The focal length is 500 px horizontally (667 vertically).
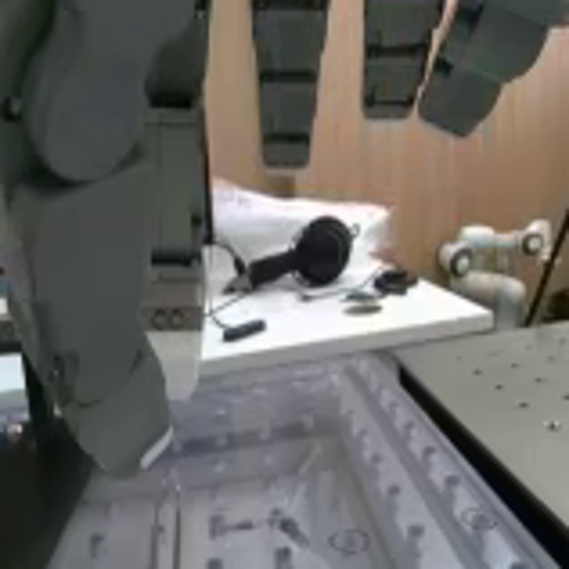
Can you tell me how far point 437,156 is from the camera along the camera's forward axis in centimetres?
261.6

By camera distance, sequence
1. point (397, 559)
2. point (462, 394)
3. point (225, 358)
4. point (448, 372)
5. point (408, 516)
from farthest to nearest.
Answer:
point (225, 358) > point (448, 372) > point (462, 394) > point (408, 516) > point (397, 559)

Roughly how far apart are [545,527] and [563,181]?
3.05m

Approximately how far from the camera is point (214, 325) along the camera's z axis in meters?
0.78

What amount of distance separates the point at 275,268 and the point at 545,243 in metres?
2.00

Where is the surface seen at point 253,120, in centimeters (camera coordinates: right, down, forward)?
(-16.9, -66.7, 267.9)

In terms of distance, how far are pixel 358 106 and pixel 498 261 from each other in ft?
3.23

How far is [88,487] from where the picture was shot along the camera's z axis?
232mm

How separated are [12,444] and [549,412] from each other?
287mm

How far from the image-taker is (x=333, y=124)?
2518 mm

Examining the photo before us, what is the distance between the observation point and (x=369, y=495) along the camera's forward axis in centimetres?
20.7

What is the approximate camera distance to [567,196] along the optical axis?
283.8 cm

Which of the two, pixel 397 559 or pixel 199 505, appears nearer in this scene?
pixel 397 559

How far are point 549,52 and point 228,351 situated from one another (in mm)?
2750

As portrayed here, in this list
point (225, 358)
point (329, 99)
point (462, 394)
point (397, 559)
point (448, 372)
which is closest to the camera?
point (397, 559)

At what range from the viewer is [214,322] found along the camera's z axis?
2.620 ft

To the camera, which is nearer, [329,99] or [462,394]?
[462,394]

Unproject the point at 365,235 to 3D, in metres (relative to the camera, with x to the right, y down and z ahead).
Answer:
(0.171, -0.078, 1.069)

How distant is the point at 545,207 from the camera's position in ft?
9.27

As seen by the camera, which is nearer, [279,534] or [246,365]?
[279,534]

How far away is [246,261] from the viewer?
1062 mm

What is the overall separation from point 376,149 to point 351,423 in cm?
239.1

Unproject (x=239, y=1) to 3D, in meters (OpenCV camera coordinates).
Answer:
(-0.241, -1.122, 2.606)
